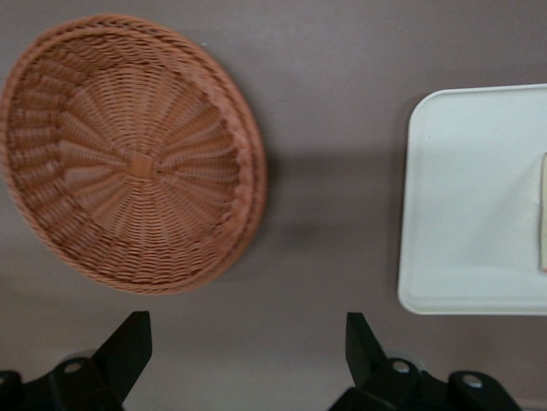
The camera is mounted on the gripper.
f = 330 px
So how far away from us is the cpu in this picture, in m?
no cpu visible

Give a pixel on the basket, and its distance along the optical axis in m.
(128, 163), 0.391 m

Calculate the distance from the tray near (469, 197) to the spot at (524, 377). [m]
0.272

